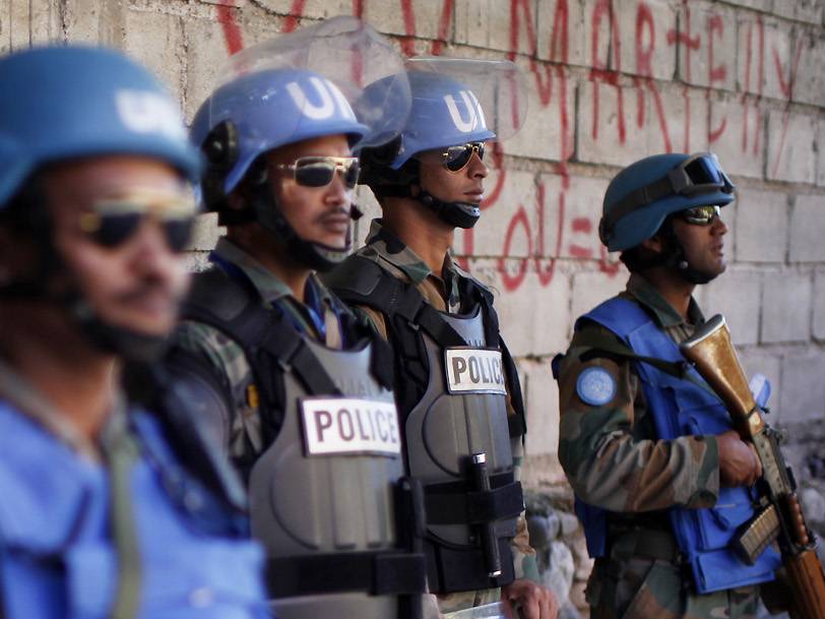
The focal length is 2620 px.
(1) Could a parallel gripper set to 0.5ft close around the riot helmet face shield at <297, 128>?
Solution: No.
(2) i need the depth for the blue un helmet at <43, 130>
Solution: 8.5ft.
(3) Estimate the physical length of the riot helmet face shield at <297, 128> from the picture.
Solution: 1.0ft.
